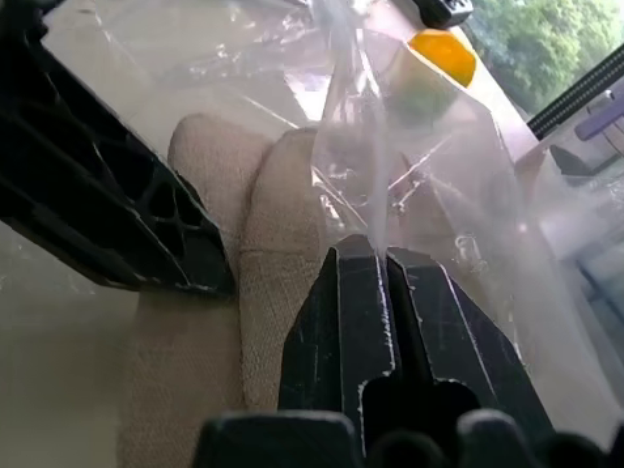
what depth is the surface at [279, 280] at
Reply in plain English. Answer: The camera is 0.137 metres from the surface at [279, 280].
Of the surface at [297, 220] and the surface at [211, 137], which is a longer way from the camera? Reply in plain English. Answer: Farther: the surface at [211, 137]
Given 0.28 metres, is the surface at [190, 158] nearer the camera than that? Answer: yep
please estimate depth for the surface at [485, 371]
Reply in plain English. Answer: Its depth is about 0.063 metres.
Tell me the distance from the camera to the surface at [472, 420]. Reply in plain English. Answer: 0.059 metres.
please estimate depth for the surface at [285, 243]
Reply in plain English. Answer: 0.141 metres or so.
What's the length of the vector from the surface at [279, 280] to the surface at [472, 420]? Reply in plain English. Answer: The distance is about 0.083 metres.
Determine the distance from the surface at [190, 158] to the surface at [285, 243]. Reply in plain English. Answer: roughly 0.046 metres
